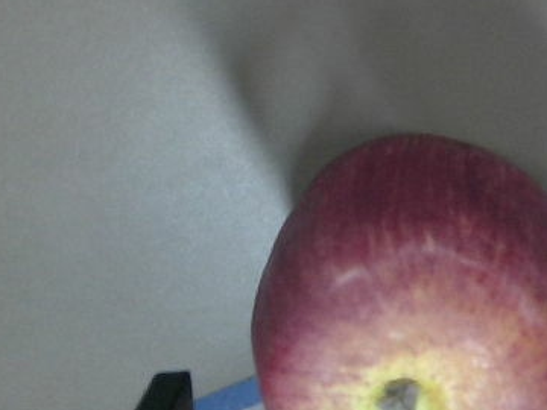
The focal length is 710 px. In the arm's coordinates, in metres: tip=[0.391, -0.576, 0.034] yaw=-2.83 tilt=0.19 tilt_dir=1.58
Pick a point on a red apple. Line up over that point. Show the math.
Red apple: at (427, 327)
Going straight down, the gripper lands at: (403, 383)
Gap right in the picture ≈ 0.004 m
Gap up in the picture ≈ 0.031 m
Picture right, in the arm's axes = (cos(yaw), sin(yaw)) = (cos(-2.83), sin(-2.83)) = (-0.952, -0.307)
Picture up, in the arm's axes = (-sin(yaw), cos(yaw)) = (0.307, -0.952)
Move = gap right × picture right + gap up × picture up = 0.004 × (-0.952, -0.307) + 0.031 × (0.307, -0.952) = (0.006, -0.031) m
Goal = tip + move = (0.391, -0.576) + (0.006, -0.031) = (0.397, -0.607) m
Distance to move = √(0.006² + (-0.031)²) = 0.032 m
Lined up before moving (within 0.02 m)? 0.032 ≥ 0.02, so no
